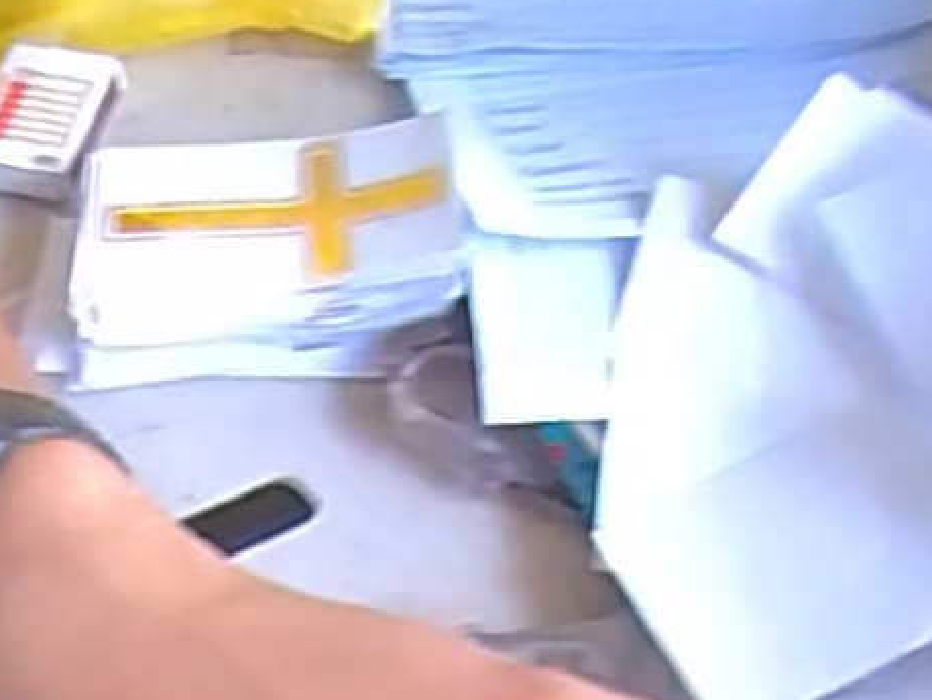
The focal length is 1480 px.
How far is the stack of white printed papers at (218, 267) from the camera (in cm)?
42.5
